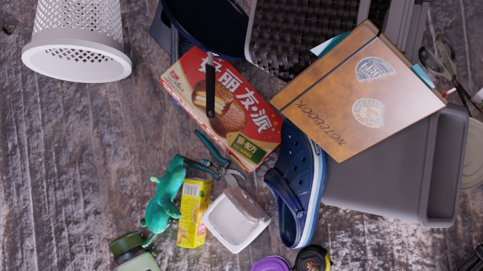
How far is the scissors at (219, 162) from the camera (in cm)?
103.3
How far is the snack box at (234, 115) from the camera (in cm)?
95.3
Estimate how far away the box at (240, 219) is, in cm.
96.0
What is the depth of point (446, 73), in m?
0.897
